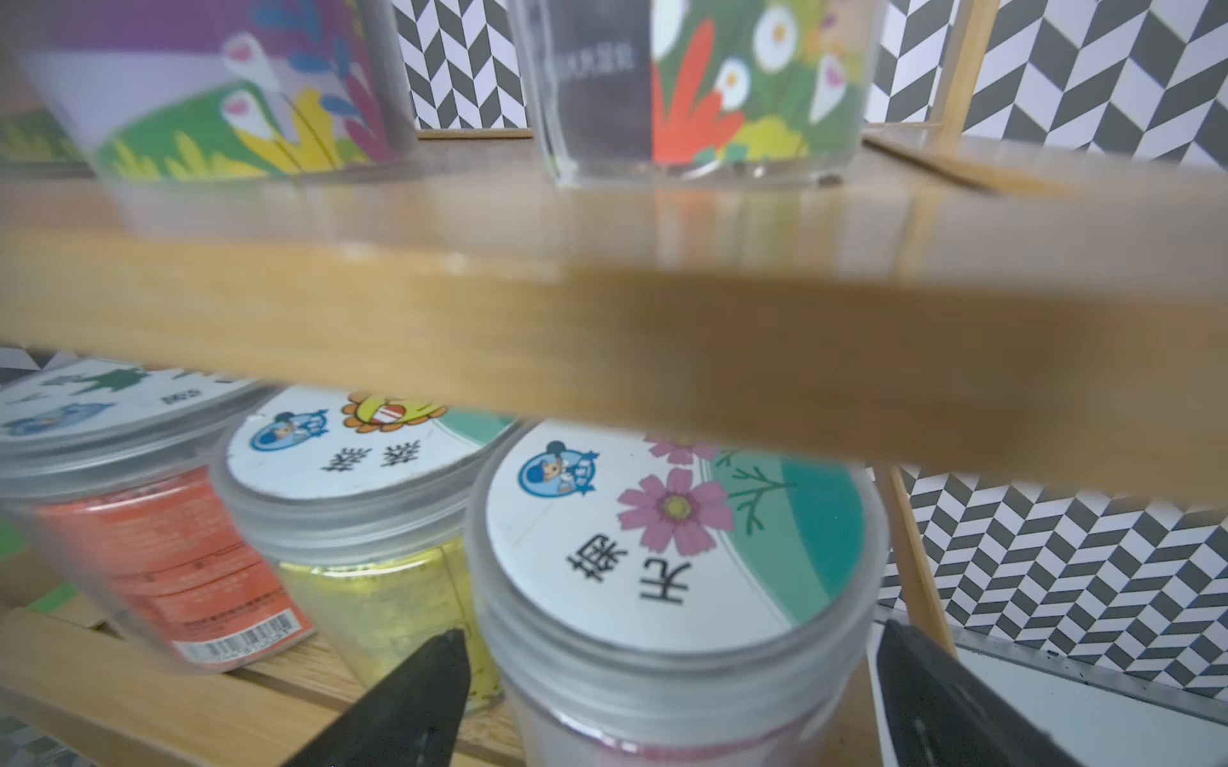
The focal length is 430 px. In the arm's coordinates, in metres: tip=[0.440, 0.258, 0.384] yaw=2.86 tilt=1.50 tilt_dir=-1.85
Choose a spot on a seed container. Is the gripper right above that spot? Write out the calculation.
Seed container: at (672, 531)
Going straight down, the gripper lands at: (651, 647)
Error right in the image ≈ 0.005 m
Error up in the image ≈ 0.003 m
Image right, in the arm's axes = (cos(yaw), sin(yaw)) = (cos(2.86), sin(2.86)) = (-0.961, 0.278)
Image up, in the arm's axes = (-sin(yaw), cos(yaw)) = (-0.278, -0.961)
Move = error right × image right + error up × image up = 0.005 × (-0.961, 0.278) + 0.003 × (-0.278, -0.961) = (-0.006, -0.001) m
Target = tip + move = (0.440, 0.258) + (-0.006, -0.001) = (0.434, 0.257) m
Length of the move = √((-0.006)² + (-0.001)²) = 0.006 m
Lined up (within 0.02 m)? 0.006 < 0.02, so yes
